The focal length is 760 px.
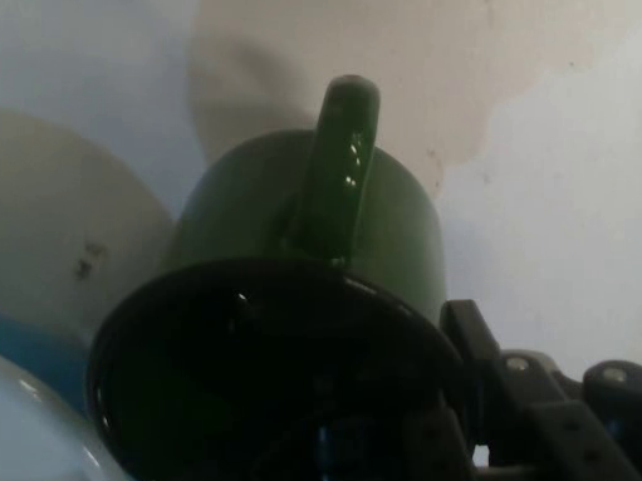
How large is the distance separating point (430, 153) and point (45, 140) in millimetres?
121

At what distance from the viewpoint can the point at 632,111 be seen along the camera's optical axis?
23.1 cm

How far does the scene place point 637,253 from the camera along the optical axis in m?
0.24

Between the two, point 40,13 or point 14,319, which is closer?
point 40,13

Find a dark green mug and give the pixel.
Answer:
[315,244]

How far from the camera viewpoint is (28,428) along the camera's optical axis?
27.4 centimetres

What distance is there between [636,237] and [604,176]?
0.076 ft

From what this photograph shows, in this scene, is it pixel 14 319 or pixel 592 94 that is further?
pixel 14 319

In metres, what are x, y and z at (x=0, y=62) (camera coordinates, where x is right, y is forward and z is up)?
(-0.098, 0.230, 0.055)

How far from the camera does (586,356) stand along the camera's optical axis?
257 mm

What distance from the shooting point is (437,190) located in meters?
0.24

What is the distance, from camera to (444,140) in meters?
0.24

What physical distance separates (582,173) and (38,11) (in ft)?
0.57

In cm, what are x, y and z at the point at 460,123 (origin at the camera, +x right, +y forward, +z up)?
(4.3, 23.4, 3.6)

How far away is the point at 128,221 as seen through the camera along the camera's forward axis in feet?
0.81

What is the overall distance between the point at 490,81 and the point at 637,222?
65mm

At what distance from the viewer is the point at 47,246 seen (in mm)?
250

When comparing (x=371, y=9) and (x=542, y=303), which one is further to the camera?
(x=542, y=303)
